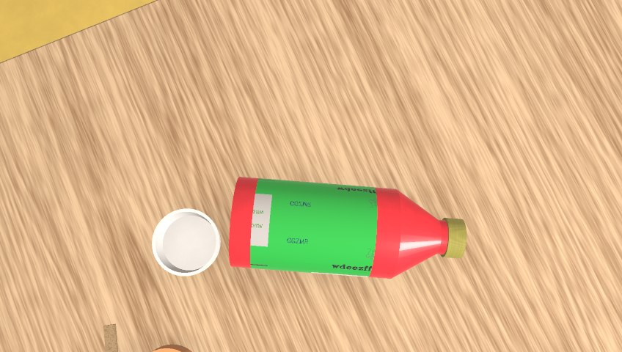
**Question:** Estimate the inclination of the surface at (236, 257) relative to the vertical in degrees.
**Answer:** 38°

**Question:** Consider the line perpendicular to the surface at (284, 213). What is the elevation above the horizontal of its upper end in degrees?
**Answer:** 80°

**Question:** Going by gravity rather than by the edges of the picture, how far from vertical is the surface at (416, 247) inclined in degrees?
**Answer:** 51°

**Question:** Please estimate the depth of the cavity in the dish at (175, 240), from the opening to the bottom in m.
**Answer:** 0.017m

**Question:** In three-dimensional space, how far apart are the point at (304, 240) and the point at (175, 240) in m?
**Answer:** 0.121m

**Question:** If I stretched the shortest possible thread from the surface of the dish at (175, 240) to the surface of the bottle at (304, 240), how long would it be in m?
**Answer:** 0.013m

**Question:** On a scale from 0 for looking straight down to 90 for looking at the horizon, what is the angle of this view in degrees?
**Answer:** 9°

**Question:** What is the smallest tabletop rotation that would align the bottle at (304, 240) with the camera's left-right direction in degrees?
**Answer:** 4°

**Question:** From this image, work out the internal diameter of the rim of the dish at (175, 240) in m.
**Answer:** 0.047m

